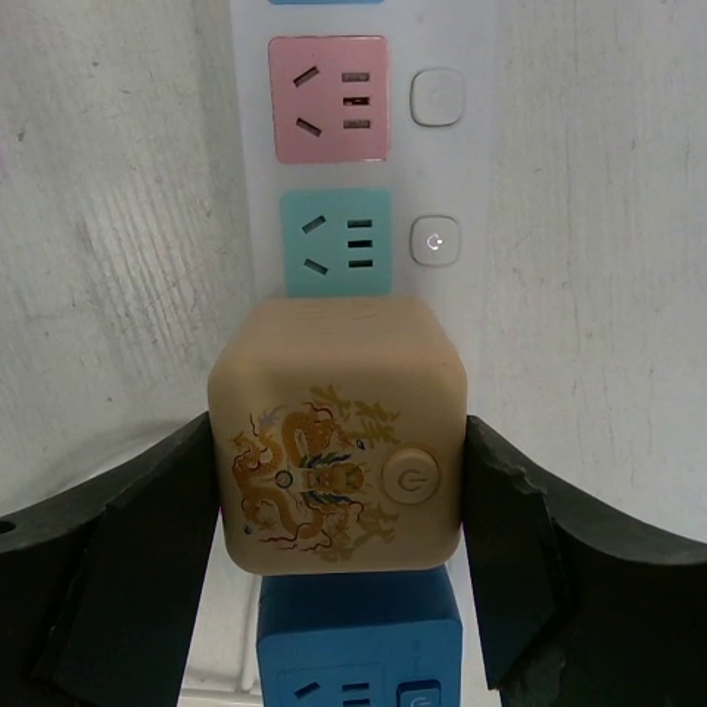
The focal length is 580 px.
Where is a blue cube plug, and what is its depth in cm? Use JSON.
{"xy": [360, 648], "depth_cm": 16.3}
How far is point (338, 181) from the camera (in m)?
0.175
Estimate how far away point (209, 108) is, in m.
0.191
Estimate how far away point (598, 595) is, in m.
0.062
